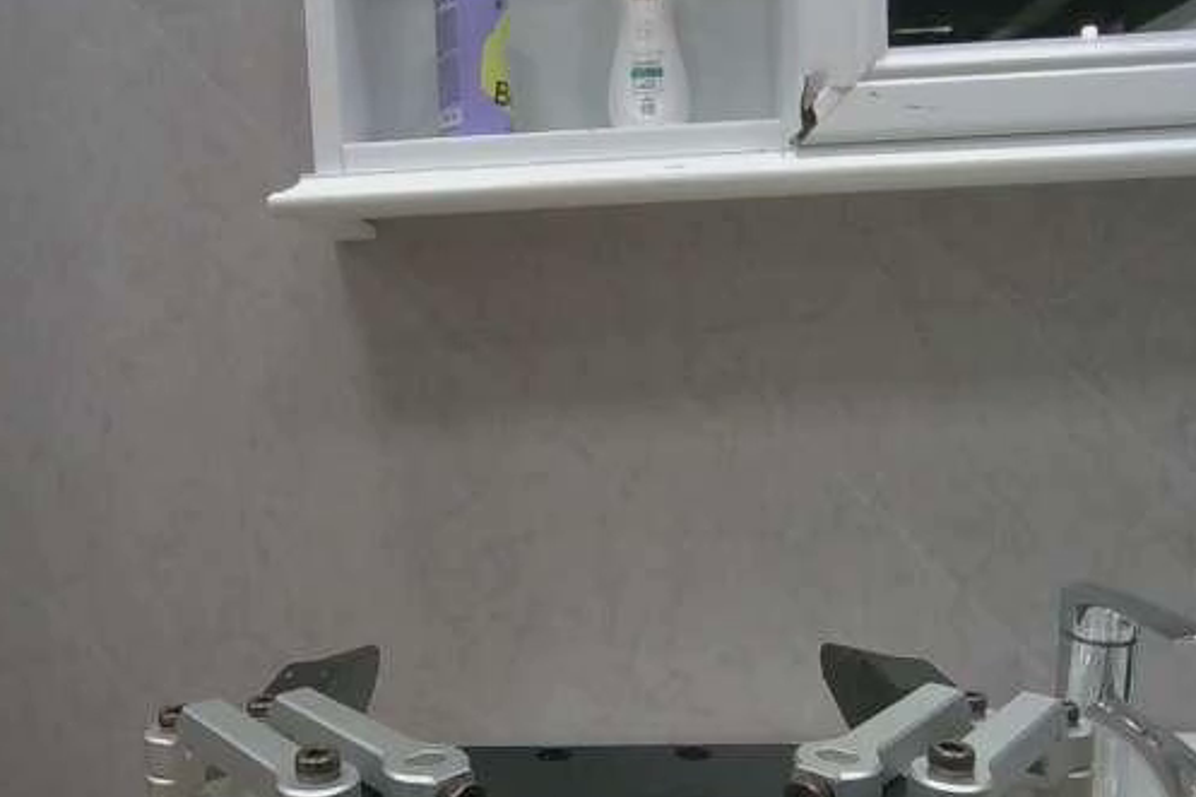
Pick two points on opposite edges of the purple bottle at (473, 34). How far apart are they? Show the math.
Actual size ≈ 4.3 cm
Edge pixels: (436, 36), (508, 33)
Size in the image = √((508 − 436)² + (36 − 33)²) = 72 px
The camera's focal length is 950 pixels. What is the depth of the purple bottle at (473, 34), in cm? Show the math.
Depth = focal length × actual size / size in the image = 950 × 4.3 / 72 = 56.7 cm
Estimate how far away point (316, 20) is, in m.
0.55
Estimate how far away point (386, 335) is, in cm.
65.8
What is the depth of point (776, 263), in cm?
62.7
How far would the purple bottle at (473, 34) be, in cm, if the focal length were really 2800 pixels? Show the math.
Depth = focal length × actual size / size in the image = 2800 × 4.3 / 72 = 167.2 cm
